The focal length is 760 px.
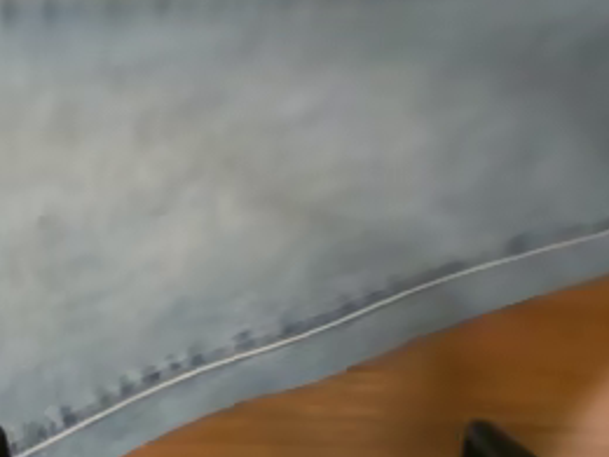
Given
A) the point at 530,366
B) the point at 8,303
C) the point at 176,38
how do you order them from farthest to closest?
1. the point at 530,366
2. the point at 176,38
3. the point at 8,303

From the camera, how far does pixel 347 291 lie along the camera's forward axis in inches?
13.65

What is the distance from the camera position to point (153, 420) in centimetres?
31.3

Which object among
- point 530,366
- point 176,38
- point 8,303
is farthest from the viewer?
point 530,366

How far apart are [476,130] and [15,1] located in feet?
0.722

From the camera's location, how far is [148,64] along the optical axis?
318 mm

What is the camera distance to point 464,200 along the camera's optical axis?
0.371 metres

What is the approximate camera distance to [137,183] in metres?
0.315

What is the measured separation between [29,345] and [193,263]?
0.074m

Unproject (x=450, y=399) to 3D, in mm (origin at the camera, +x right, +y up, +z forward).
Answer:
(67, -79, 363)

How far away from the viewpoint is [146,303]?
314 mm

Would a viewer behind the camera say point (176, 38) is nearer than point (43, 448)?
No

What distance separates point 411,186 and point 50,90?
0.168 metres

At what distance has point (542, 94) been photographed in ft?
1.276

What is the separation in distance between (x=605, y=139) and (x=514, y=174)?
0.059 m

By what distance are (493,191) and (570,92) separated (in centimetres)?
7.0

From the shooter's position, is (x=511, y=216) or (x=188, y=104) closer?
(x=188, y=104)

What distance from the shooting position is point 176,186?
32.1 centimetres

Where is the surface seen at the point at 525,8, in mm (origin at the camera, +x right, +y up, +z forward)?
(110, 111, 388)

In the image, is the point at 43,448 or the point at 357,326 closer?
the point at 43,448

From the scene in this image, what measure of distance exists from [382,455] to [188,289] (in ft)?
0.381

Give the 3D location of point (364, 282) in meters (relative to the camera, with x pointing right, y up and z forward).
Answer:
(0.026, -0.024, 0.350)

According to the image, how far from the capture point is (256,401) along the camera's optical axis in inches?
12.97
